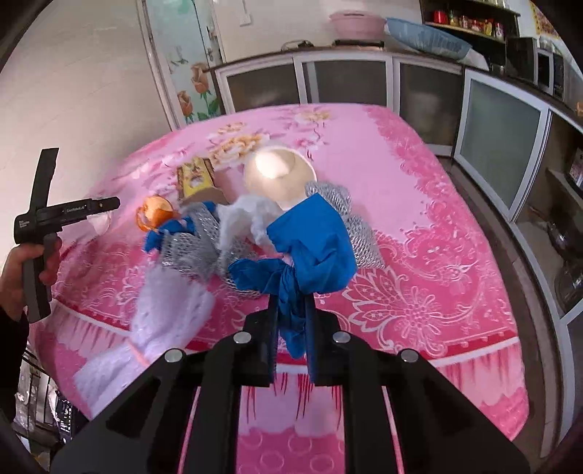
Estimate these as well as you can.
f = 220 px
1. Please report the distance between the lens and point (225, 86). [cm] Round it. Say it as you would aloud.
ninety-six centimetres
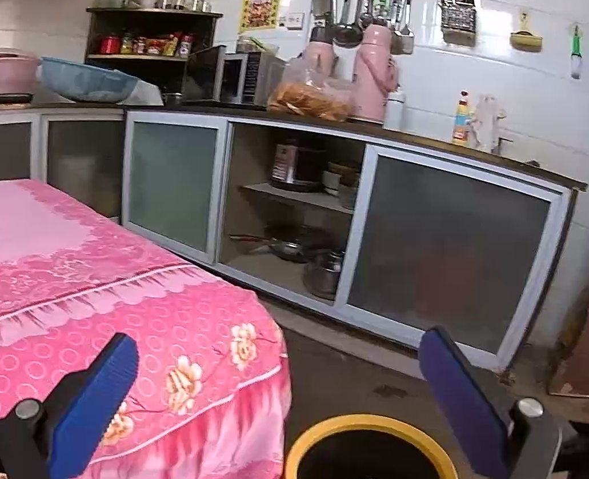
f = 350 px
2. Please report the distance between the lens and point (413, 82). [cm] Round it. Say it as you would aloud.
one hundred thirty-nine centimetres
